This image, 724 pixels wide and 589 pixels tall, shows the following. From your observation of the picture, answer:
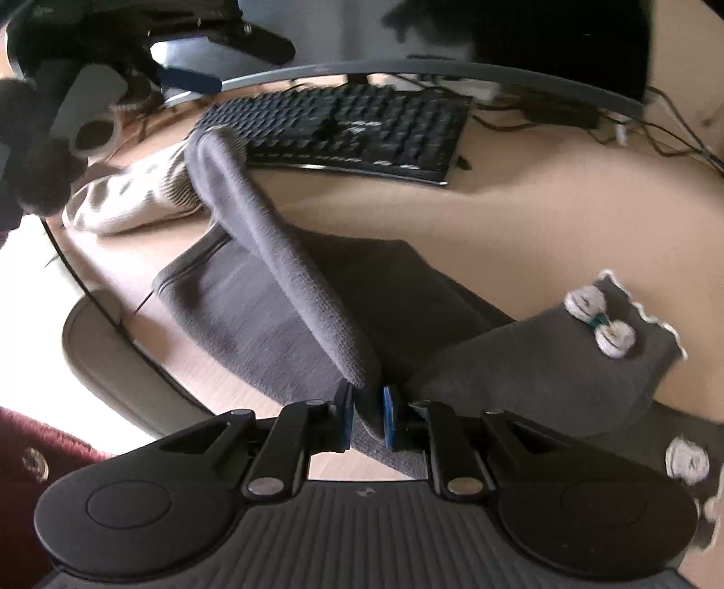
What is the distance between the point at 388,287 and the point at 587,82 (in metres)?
0.252

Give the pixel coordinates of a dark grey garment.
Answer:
[254, 312]

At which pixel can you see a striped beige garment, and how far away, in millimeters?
(131,194), 305 millimeters

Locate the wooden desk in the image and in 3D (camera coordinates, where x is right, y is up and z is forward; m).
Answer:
(520, 217), at (0.126, 0.074, 0.251)

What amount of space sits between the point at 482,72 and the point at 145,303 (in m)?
0.378

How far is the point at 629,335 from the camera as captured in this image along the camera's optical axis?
0.492 feet

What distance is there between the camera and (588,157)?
0.963ft

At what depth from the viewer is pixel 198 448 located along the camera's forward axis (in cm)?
7.0

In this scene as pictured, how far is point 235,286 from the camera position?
246mm

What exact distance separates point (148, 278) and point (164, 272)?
0.051 m

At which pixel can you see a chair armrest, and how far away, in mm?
[104,349], 235 mm

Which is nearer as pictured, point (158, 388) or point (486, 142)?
point (158, 388)

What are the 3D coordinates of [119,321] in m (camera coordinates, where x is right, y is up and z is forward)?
(-0.230, -0.012, 0.253)

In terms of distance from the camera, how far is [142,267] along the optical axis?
0.300 metres

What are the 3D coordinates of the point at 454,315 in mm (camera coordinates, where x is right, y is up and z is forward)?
(52, -4, 197)

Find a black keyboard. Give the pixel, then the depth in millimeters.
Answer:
(353, 127), 325 millimeters

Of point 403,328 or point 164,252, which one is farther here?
point 164,252

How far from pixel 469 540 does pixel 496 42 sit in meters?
0.337

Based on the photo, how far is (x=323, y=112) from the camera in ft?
1.099

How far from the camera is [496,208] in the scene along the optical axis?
0.856 ft

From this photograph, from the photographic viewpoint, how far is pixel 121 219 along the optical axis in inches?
12.50

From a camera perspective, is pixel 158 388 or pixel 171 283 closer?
pixel 158 388
